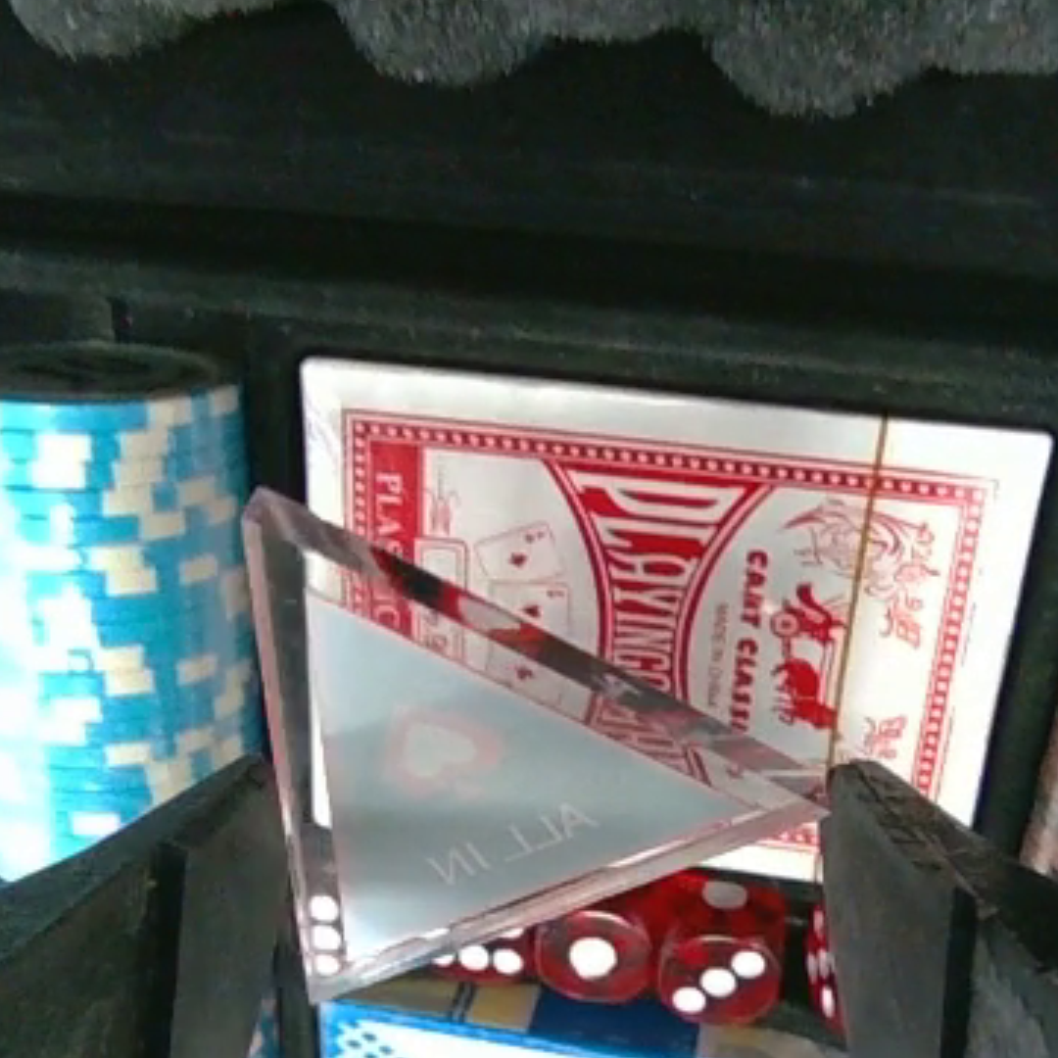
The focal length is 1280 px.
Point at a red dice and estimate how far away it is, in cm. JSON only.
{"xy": [721, 953], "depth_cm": 17.8}
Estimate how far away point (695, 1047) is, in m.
0.187
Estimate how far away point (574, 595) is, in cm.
16.1
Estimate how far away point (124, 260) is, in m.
0.137
